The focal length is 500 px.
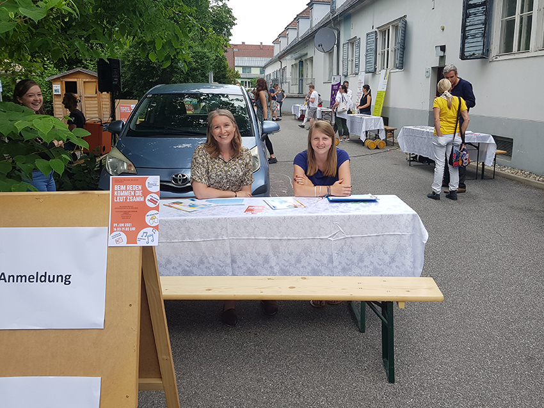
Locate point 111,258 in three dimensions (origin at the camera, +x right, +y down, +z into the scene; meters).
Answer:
(-0.65, 0.22, 2.02)

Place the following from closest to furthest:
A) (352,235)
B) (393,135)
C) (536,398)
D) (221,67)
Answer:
(536,398)
(352,235)
(393,135)
(221,67)

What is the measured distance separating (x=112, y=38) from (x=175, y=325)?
3.19 meters

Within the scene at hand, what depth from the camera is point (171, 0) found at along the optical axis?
6289 millimetres

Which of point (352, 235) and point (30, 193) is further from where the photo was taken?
point (352, 235)

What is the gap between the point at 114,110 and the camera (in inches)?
460

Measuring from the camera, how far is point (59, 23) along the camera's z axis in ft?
14.9

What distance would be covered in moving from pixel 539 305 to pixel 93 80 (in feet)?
74.0

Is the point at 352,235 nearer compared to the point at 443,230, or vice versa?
the point at 352,235

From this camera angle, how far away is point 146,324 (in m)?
2.36

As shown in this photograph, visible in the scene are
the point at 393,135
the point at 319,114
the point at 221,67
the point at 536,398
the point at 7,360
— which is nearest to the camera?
the point at 7,360

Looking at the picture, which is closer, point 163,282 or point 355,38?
point 163,282

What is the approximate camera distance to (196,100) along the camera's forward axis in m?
6.71

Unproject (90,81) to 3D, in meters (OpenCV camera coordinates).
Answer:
(-8.35, -5.64, 23.08)

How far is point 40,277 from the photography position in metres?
2.00

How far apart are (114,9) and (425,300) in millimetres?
3894

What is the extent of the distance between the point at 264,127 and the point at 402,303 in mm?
3966

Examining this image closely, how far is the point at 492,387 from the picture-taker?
9.89 feet

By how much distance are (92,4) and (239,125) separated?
2.85 metres

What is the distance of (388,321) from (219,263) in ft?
4.13

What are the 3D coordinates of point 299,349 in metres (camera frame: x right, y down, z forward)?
(0.19, 1.02, 3.50)

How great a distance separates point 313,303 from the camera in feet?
13.7

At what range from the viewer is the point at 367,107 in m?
17.4
